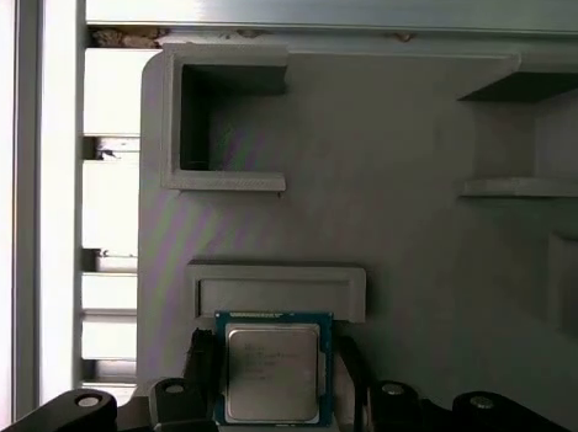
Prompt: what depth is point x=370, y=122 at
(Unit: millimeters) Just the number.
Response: 168

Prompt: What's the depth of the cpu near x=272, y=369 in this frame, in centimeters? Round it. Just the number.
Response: 16

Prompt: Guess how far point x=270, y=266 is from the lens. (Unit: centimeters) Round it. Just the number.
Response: 16

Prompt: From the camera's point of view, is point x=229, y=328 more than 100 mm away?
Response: Yes

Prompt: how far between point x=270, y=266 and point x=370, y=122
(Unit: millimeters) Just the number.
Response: 60

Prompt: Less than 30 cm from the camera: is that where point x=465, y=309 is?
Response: Yes

